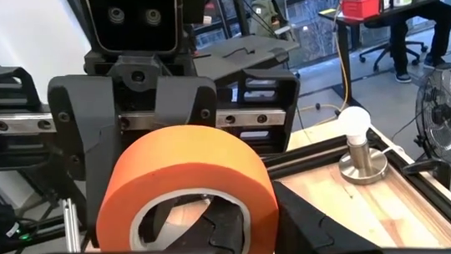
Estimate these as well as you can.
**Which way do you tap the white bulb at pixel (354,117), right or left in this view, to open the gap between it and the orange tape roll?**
right

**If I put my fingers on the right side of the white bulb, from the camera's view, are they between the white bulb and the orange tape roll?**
no

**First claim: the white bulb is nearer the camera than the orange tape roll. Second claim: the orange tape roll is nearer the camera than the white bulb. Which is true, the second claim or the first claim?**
the second claim

